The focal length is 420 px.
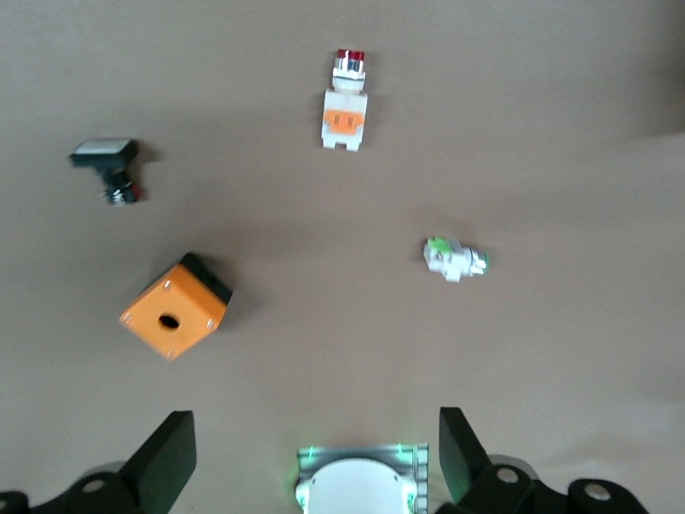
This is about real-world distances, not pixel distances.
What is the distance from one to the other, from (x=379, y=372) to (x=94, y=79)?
0.45 m

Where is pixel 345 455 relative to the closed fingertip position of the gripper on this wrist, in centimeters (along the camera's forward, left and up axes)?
(45.8, -0.9, -23.0)

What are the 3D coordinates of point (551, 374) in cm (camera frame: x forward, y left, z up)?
(53.8, -26.9, -14.7)

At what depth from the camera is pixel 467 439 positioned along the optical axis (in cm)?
12.4

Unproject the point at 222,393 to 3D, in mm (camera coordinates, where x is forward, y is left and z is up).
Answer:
(564, 169, -180)

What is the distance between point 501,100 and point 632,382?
1.380 ft

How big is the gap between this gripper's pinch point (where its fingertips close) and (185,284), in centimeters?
30.0

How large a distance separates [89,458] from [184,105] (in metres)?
0.57

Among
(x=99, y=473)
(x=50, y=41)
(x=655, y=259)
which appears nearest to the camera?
(x=99, y=473)

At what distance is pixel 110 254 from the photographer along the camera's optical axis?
1.517 feet

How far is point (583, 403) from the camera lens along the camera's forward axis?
561 millimetres

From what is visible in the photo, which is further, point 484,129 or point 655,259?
point 655,259

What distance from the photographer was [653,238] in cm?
44.2

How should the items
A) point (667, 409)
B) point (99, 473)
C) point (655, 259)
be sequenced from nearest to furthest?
point (99, 473) < point (655, 259) < point (667, 409)

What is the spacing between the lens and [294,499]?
0.68 meters

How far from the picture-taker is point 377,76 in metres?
0.37

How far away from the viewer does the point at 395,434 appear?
598 millimetres

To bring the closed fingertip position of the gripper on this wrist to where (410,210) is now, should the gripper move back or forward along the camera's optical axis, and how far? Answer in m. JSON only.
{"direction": "forward", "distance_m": 0.267}

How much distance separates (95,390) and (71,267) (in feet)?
0.64

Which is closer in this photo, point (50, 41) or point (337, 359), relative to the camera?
point (50, 41)

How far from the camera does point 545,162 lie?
405mm

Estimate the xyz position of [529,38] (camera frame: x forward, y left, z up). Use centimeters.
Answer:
(35.4, -15.8, 19.3)

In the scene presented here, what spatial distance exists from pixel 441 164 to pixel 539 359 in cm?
29.2

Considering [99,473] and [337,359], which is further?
[337,359]

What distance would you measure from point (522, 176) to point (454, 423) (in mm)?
341

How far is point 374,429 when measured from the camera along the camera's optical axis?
59.4cm

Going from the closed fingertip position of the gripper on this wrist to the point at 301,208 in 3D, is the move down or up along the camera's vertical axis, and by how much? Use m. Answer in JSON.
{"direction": "up", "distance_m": 0.118}
